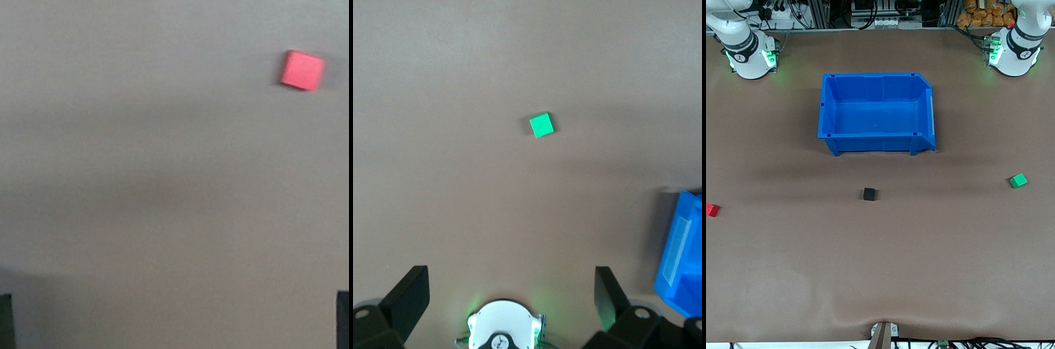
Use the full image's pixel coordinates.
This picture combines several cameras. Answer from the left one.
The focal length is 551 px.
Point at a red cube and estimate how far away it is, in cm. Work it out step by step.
Location: (303, 70)
Opposite edges: (283, 66), (320, 76)
Span in pixels = sqrt((320 - 283)^2 + (76 - 66)^2) = 38 px
Real span: about 4.0 cm
Depth = focal length * real span / span in pixels = 551 * 4.0 / 38 = 58.0 cm
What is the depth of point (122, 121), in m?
0.62
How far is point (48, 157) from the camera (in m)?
0.63
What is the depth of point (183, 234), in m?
0.63
